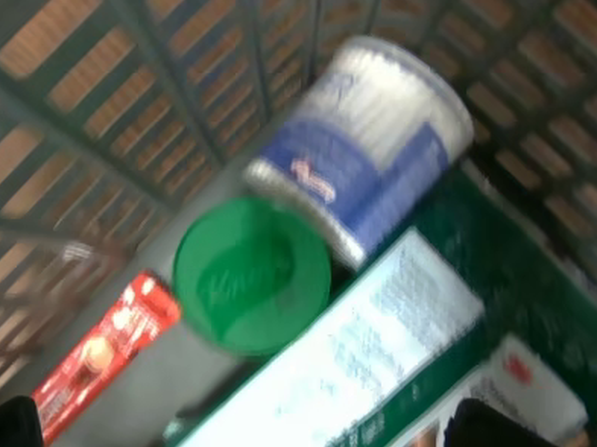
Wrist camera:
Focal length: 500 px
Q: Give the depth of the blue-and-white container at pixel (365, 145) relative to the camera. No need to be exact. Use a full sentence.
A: Relative to the camera, the blue-and-white container at pixel (365, 145) sits at a depth of 8 in.
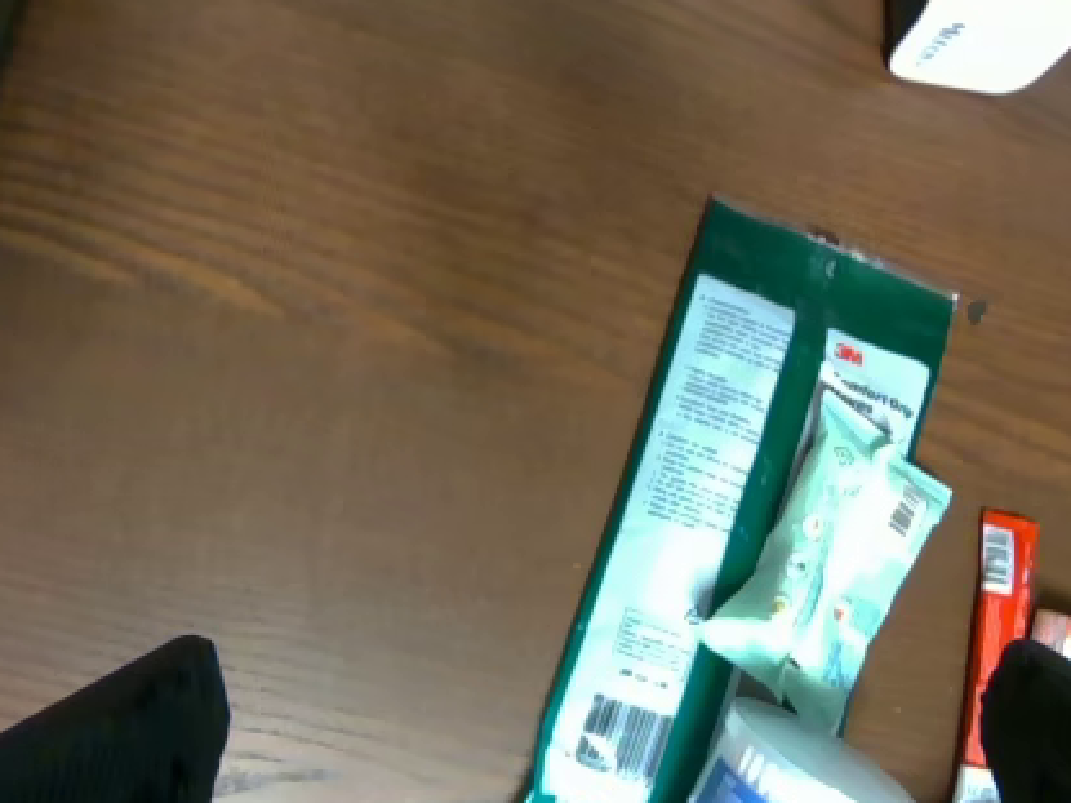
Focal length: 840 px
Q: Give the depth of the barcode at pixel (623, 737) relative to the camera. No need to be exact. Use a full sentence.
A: Relative to the camera, the barcode at pixel (623, 737) sits at a depth of 14 in.
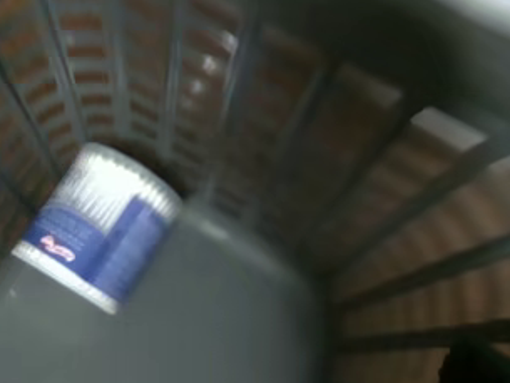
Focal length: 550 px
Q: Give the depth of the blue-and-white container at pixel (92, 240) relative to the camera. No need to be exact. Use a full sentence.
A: Relative to the camera, the blue-and-white container at pixel (92, 240) sits at a depth of 13 in.
